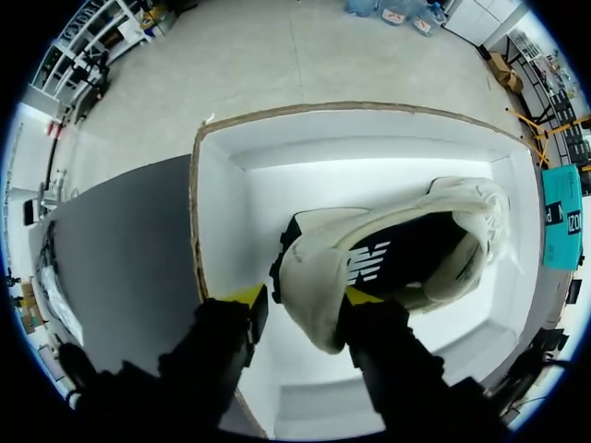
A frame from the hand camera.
(1) If you measured straight from the spot at (419, 332) to the spot at (141, 277) with a ruler, what would you get, in inches? Leave out the unit.
Solution: 15.1
(2) Say the depth of the spot at (419, 332). In inches, please. Leave out the unit.
Solution: 7.4
(3) Along the viewing direction, how far away is the spot at (185, 197), in inches? Leave out the unit.
Solution: 7.7
(4) I want to know how far the spot at (177, 328) is from the spot at (381, 204). In inches, please. Leave out the unit.
Solution: 11.7
(5) Where along the depth axis is the spot at (220, 123), counting from the camera, in inches? Leave out the unit.
Solution: 4.0
(6) depth from camera for the spot at (157, 251)
In inches, please. Leave out the unit.
Solution: 7.6
